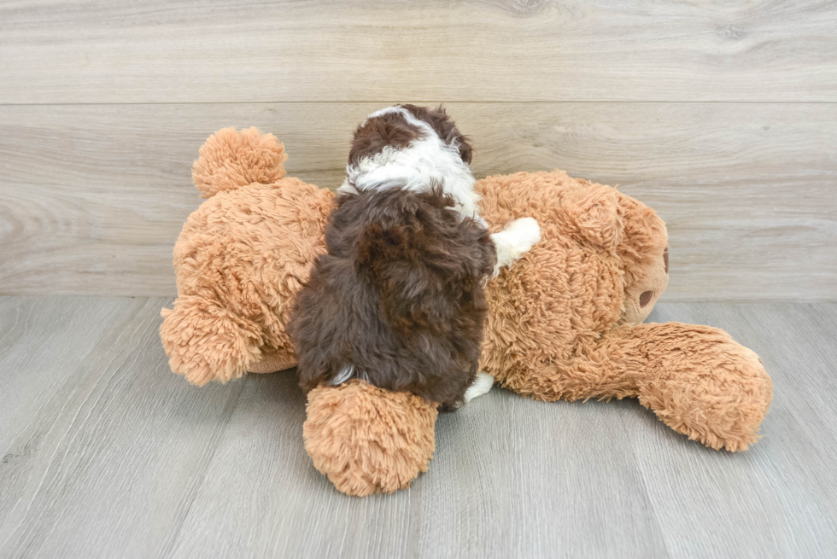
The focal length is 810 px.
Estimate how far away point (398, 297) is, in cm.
65.9
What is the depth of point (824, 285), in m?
0.948
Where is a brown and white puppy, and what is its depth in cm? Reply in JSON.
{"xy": [404, 264], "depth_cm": 65.6}
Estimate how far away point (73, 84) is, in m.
0.875
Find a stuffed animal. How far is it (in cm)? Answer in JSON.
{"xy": [523, 333], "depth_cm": 75.7}
